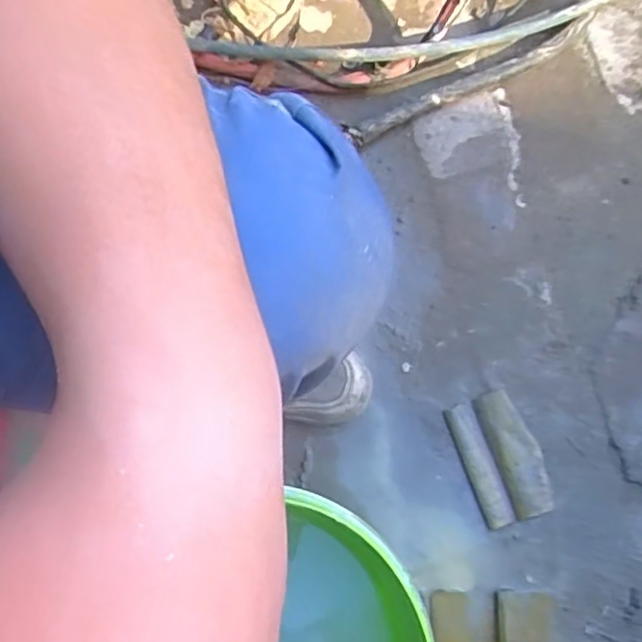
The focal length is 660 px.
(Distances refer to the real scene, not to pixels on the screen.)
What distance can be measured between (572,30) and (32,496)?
32.96 inches

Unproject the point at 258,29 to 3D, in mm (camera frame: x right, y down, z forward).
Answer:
(-78, -362, 814)

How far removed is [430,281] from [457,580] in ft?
1.083

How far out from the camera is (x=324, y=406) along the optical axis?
0.691 m

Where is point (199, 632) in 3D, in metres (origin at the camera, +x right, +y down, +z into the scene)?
(-0.029, 0.075, 0.158)

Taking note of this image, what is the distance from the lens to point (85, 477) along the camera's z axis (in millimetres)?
146

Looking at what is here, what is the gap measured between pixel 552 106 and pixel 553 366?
12.66 inches

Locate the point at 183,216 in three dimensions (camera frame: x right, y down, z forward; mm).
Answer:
(-38, -28, 178)

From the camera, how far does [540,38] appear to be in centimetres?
78.8

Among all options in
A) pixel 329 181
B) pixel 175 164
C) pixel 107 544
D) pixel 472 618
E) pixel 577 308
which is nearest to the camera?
pixel 107 544

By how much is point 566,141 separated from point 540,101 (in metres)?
0.062

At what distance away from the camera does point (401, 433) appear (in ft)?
2.387

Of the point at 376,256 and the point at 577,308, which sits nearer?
the point at 376,256

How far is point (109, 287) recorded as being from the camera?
160mm

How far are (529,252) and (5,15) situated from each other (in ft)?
2.173

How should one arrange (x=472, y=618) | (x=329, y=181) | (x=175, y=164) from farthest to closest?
(x=472, y=618)
(x=329, y=181)
(x=175, y=164)

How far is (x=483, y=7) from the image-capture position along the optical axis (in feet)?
2.674

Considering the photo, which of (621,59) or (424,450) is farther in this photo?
(621,59)

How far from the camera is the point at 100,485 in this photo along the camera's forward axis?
0.145 metres

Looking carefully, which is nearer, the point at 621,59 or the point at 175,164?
the point at 175,164

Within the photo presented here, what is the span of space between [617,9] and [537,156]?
22.0 centimetres

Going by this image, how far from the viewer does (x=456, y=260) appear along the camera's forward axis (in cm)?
76.7

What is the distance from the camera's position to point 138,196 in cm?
17.4
